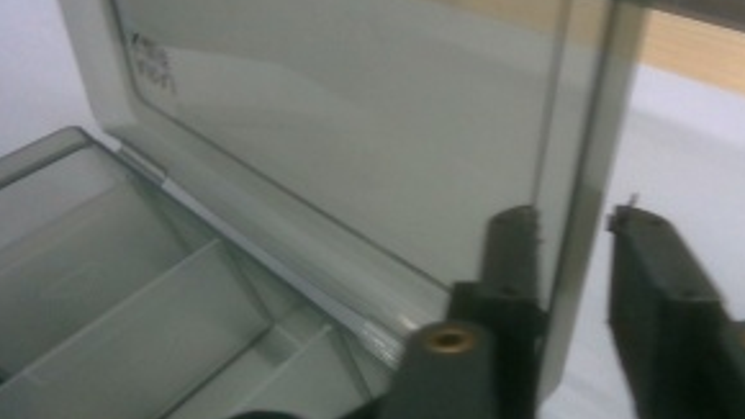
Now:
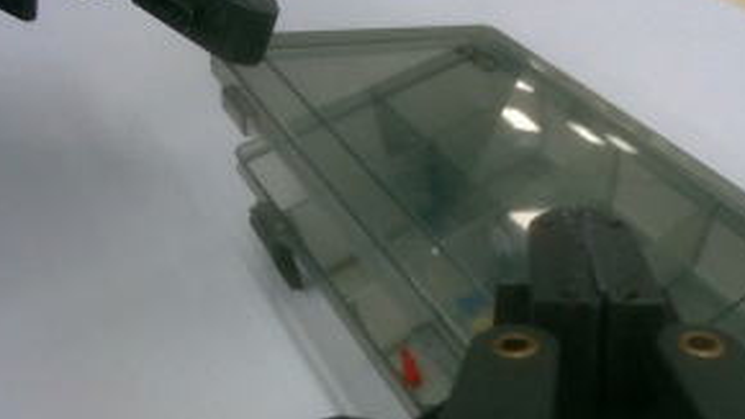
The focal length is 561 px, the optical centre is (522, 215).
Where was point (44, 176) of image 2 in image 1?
out of view
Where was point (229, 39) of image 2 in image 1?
moved
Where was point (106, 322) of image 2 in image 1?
out of view
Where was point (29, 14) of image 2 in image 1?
moved
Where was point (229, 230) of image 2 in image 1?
out of view
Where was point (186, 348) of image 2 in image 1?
out of view
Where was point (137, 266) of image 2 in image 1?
out of view
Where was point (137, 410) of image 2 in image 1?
out of view
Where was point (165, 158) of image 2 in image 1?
out of view
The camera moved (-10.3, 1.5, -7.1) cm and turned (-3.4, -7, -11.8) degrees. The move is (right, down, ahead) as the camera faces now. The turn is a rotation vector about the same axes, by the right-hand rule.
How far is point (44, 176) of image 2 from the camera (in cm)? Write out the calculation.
Same point in image 1: out of view, so can't triangulate
Depth ≈ 27.7 cm
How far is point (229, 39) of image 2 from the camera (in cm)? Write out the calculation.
Same point in image 1: it moved, so can't triangulate
Depth ≈ 17.4 cm
